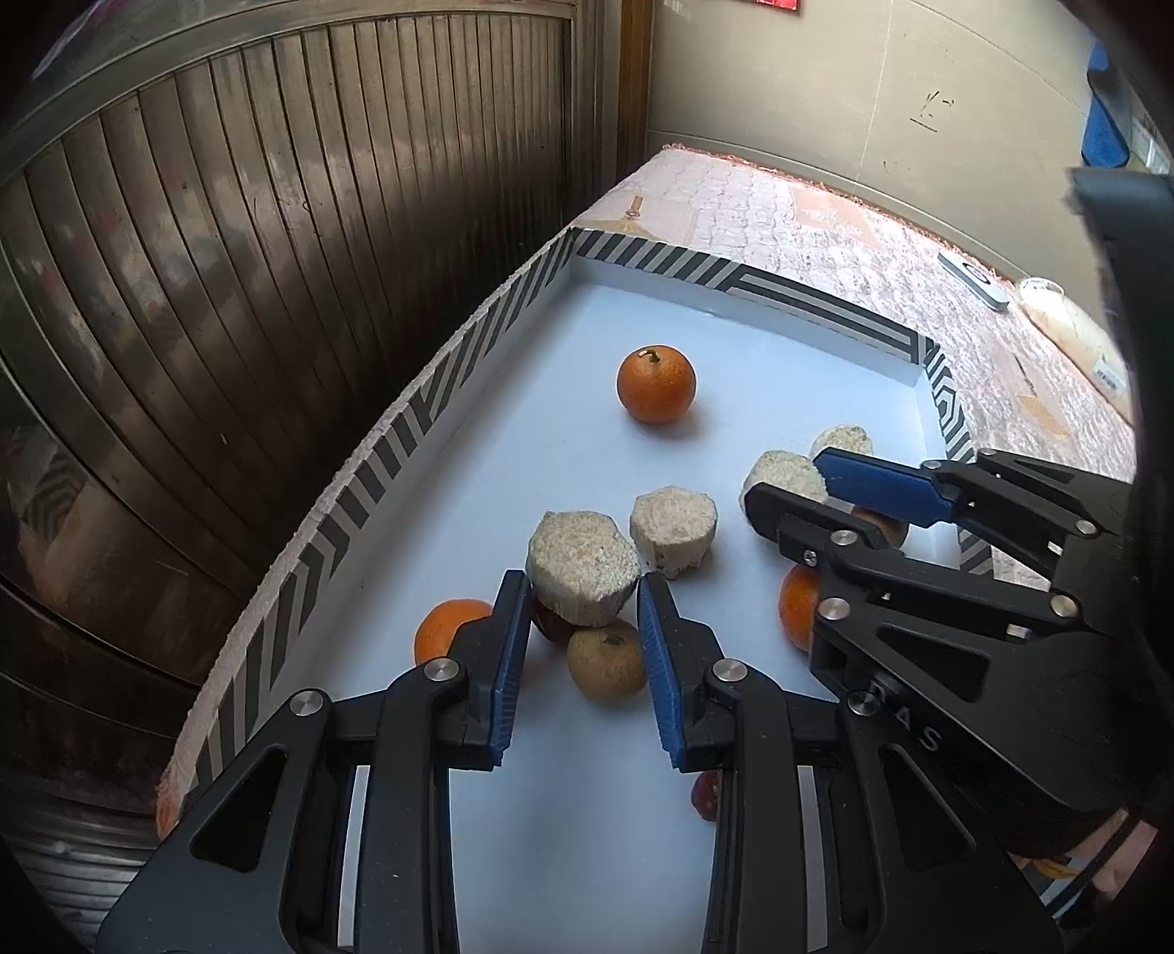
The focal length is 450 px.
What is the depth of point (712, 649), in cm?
8.9
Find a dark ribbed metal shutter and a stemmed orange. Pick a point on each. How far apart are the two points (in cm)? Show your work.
Dark ribbed metal shutter: at (257, 243), depth ≈ 18.2 cm
Stemmed orange: at (656, 382), depth ≈ 16.9 cm
Offset in the image plane ≈ 23.4 cm
Depth offset = 18.2 − 16.9 = 1.3 cm
Distance = √(offset in the image plane² + depth offset²) = √(23.4² + 1.3²) = 23.4 cm
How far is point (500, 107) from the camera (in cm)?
33.3
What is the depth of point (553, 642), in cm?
13.1
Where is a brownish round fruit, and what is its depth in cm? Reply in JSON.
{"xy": [608, 660], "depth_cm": 11.5}
